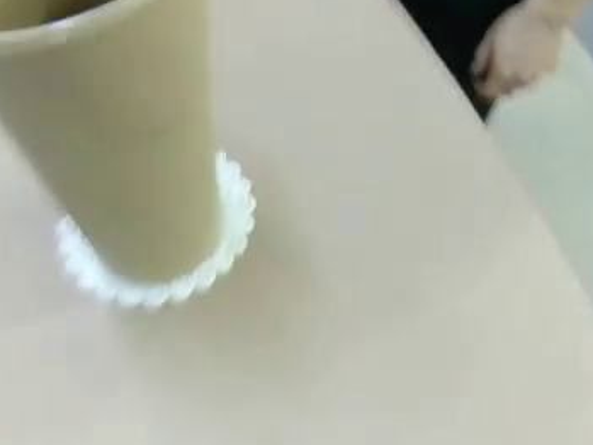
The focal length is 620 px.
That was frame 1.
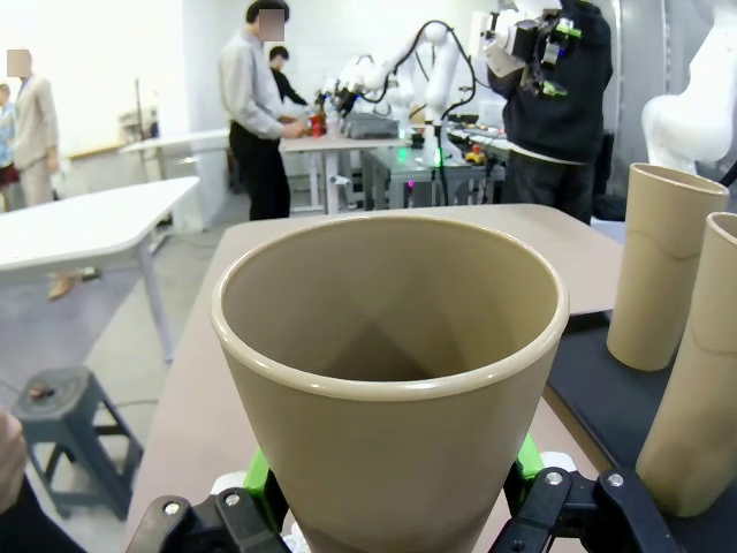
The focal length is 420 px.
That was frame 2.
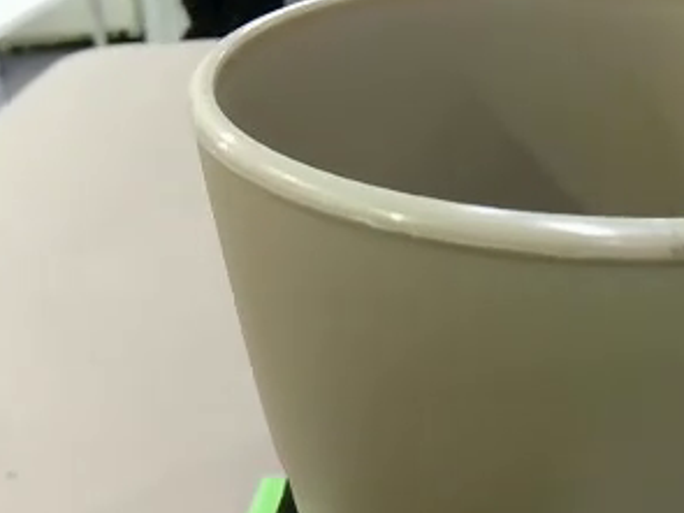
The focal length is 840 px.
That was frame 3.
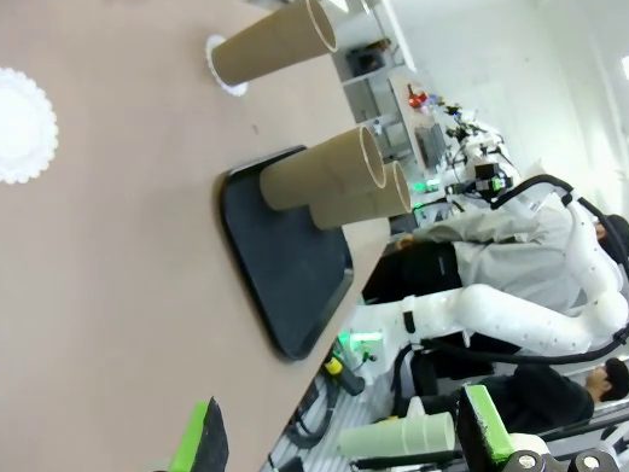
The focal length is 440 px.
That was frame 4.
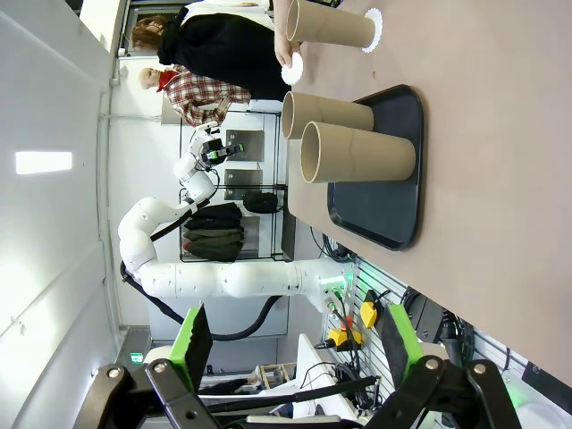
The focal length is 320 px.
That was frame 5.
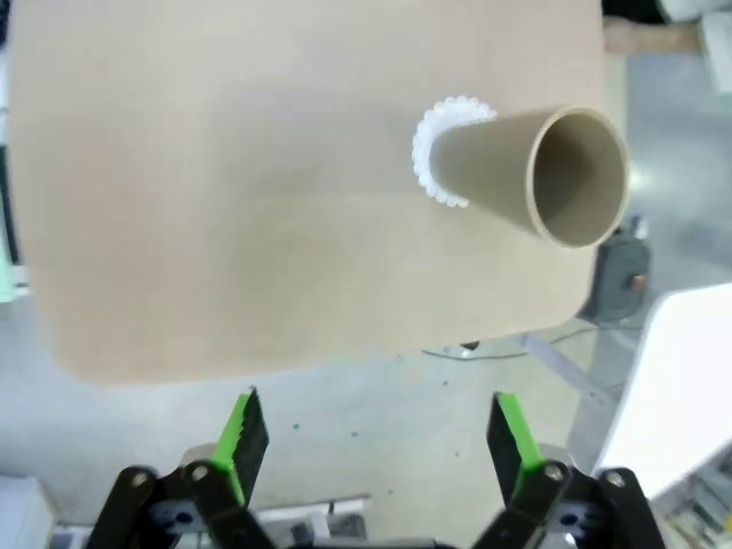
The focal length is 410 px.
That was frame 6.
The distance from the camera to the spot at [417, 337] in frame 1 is 26.5 centimetres.
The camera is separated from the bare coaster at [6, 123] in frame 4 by 27.2 centimetres.
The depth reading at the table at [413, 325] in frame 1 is 26.8 centimetres.
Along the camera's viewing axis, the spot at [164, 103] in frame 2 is 292.5 centimetres out.
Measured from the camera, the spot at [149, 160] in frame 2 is 319.0 centimetres away.
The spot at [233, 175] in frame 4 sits 53.3 centimetres from the camera.
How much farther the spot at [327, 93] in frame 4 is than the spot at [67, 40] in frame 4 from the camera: 66.7 centimetres.
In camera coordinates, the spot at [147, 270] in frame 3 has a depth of 37.4 centimetres.
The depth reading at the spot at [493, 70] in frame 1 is 65.7 centimetres.
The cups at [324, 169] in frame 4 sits 55.5 centimetres from the camera.
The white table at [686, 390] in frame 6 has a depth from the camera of 65.9 centimetres.
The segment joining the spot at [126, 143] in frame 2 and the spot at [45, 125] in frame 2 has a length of 144.9 centimetres.
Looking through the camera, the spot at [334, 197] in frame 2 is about 192.7 centimetres away.
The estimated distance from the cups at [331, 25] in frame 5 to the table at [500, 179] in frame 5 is 39.6 centimetres.
